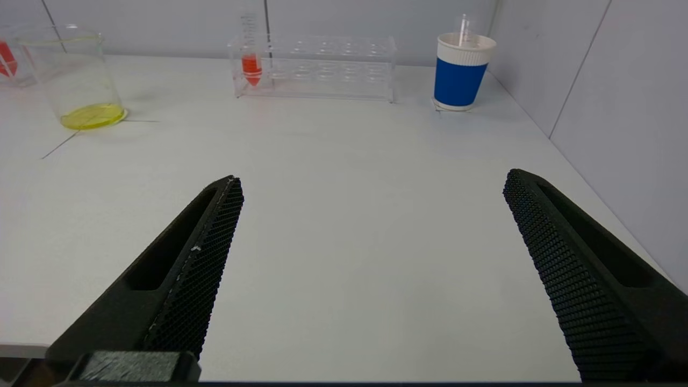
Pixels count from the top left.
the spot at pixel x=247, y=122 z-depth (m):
0.46
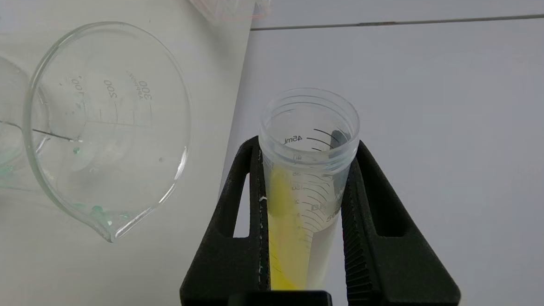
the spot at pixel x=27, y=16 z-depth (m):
0.18
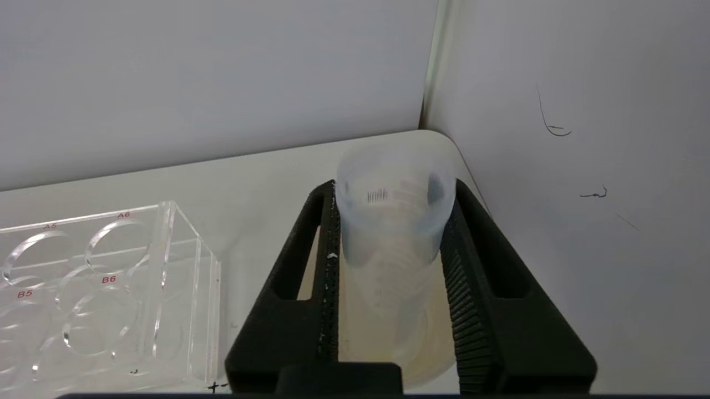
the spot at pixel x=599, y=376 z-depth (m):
0.18
